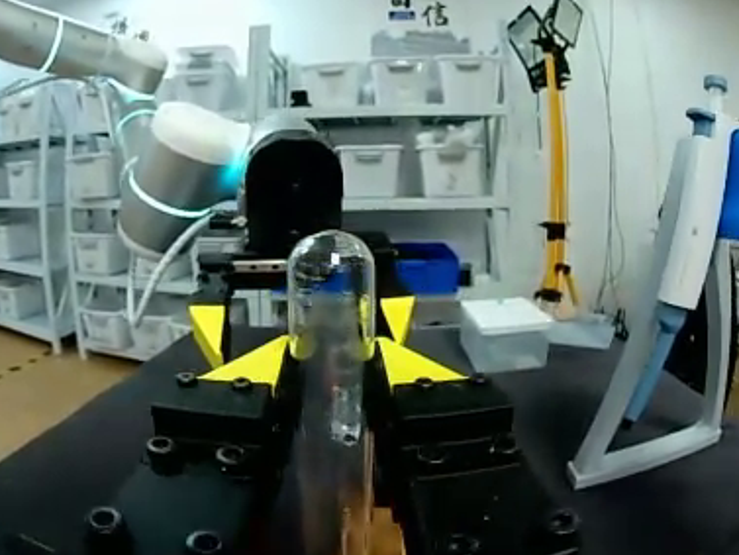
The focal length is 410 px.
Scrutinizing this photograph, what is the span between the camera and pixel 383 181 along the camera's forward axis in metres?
1.79

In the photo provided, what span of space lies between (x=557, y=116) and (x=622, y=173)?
0.98 meters

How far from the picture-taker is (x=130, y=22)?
212.3 centimetres

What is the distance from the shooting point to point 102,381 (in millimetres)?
1815

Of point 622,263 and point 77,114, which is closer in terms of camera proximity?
point 77,114

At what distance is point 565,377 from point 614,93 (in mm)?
2454

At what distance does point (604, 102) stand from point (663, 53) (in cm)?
73.6

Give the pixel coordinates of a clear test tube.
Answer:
[332,324]

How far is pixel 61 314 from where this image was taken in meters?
2.11

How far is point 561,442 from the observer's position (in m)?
0.34

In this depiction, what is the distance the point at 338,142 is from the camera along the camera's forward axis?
2.16 metres

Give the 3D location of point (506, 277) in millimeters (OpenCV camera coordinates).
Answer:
(661, 18, 1932)

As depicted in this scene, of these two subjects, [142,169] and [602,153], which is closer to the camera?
[142,169]

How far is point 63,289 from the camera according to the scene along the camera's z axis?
2.17 meters

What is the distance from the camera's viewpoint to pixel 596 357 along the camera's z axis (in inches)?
20.14

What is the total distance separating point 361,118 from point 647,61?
2.07 m

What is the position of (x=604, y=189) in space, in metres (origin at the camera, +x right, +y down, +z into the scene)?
(1.468, -0.470, 2.230)

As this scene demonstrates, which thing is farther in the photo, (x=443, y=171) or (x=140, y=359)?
(x=140, y=359)
